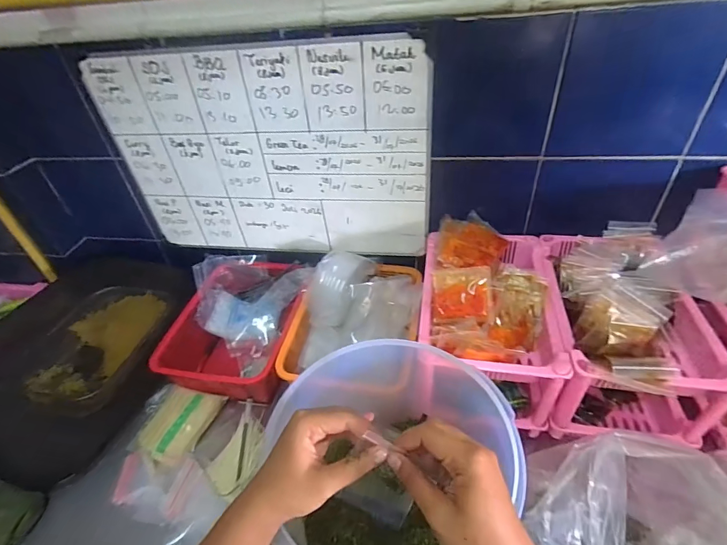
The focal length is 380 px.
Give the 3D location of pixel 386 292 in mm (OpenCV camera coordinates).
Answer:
(43, 38, 724)

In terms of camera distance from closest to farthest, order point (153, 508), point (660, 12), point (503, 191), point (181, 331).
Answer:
1. point (660, 12)
2. point (153, 508)
3. point (503, 191)
4. point (181, 331)

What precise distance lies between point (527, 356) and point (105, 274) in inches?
37.66

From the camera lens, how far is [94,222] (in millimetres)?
976

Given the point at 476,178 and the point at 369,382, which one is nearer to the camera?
the point at 369,382

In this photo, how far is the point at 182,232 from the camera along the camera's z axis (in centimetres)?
86.2

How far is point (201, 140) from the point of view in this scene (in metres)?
0.701

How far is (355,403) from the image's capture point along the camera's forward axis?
56.2 centimetres

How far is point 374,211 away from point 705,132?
65.2 cm

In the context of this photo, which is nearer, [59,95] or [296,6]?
[296,6]

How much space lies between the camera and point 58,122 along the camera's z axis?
843 millimetres

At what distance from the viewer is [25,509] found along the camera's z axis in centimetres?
59.5

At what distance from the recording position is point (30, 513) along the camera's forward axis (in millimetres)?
594

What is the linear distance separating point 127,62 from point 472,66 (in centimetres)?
55.2

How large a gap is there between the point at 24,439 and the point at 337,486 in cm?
79.1

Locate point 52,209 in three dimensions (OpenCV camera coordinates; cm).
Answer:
(-70.0, -14.3, 86.6)

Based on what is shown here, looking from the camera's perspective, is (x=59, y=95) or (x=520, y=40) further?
(x=59, y=95)

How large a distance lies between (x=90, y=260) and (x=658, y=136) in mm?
1168

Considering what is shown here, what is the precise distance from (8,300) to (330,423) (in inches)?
42.59

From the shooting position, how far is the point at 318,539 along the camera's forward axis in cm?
44.6

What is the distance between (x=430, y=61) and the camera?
56.0 cm

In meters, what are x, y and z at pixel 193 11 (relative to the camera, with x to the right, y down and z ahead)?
(-0.257, -0.394, 0.581)

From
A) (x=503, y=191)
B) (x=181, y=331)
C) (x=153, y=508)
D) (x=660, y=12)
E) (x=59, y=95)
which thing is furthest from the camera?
(x=59, y=95)
